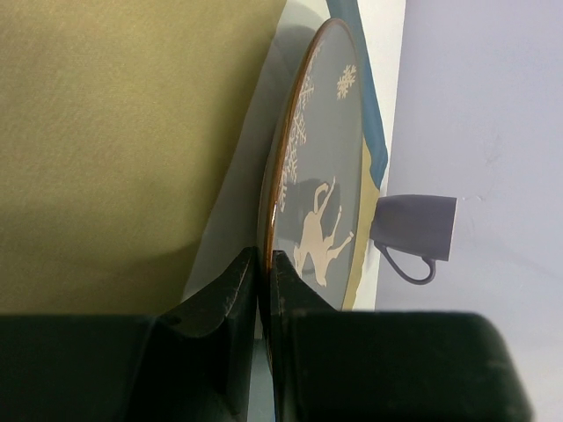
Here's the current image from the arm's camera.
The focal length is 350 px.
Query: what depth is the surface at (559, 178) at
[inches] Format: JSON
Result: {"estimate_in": 19.8}
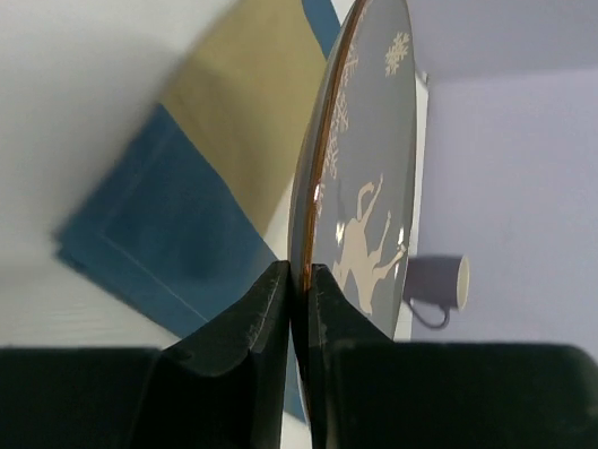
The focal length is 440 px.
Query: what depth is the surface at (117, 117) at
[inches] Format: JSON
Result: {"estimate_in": 10.0}
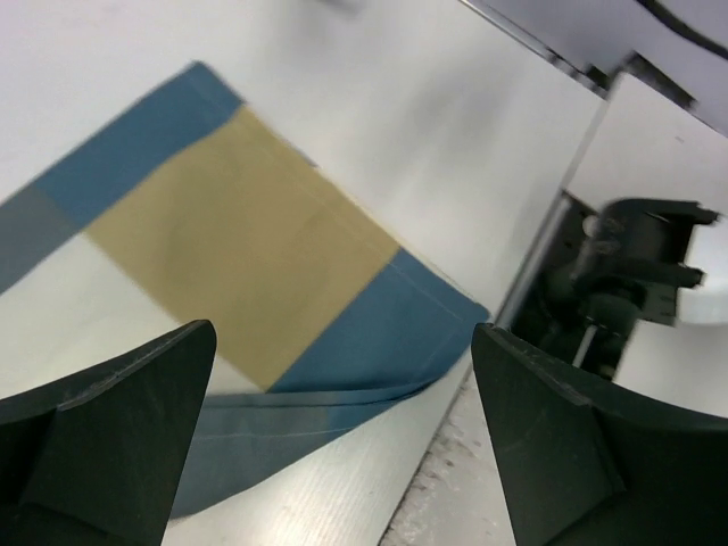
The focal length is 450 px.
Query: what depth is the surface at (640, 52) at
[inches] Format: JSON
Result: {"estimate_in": 19.6}
